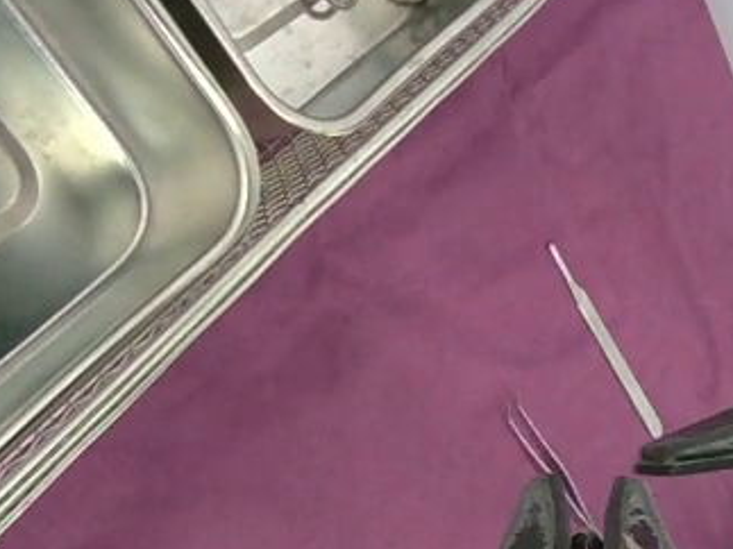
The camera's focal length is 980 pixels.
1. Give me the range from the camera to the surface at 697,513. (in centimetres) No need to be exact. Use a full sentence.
In this image, the depth of the surface at 697,513 is roughly 51 centimetres.
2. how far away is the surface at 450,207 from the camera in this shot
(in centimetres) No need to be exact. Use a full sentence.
Relative to the camera, the surface at 450,207 sits at a depth of 42 centimetres.
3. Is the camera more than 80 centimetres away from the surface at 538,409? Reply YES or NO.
NO
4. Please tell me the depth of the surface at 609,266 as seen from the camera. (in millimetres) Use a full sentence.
From the lens, the surface at 609,266 is about 489 millimetres away.
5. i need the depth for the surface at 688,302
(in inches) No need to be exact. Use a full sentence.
In camera coordinates, the surface at 688,302 has a depth of 21 inches.
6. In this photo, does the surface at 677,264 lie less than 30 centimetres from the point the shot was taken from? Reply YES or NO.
NO
